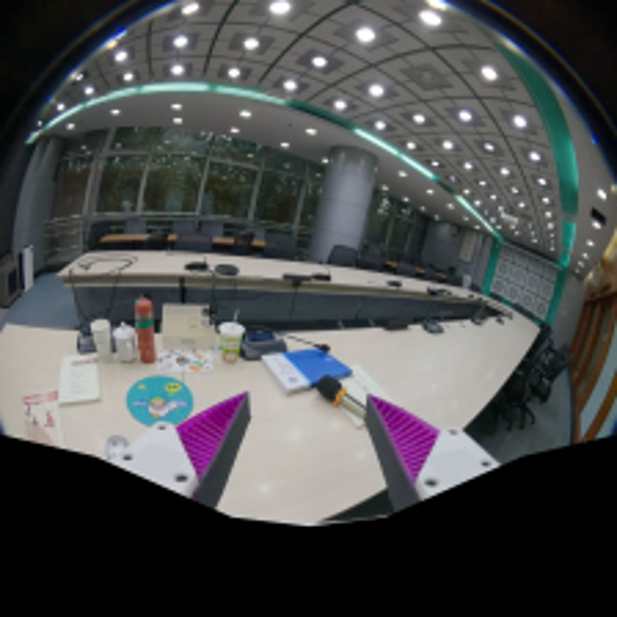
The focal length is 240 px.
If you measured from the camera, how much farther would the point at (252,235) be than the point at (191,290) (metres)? Estimated 1.39 m.
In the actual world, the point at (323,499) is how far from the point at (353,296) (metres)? Looks like 2.60 m.
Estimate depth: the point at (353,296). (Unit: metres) About 2.90 m from the camera.
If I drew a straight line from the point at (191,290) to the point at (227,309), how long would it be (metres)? The distance is about 0.38 m.
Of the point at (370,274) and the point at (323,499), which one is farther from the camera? The point at (370,274) is further away.
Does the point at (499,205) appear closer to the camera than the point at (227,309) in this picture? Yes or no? No.
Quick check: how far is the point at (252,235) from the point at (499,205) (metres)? I'd say 6.04 m.
